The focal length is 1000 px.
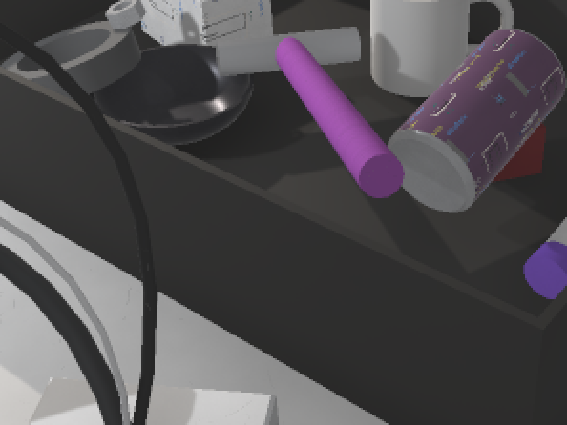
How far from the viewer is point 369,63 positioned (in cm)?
85.0

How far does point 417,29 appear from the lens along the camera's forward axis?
76.5 centimetres

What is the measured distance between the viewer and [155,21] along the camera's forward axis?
88.9 centimetres

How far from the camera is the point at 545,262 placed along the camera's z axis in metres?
0.572

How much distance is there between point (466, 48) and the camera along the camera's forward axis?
805 millimetres

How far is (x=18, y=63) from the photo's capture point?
795mm
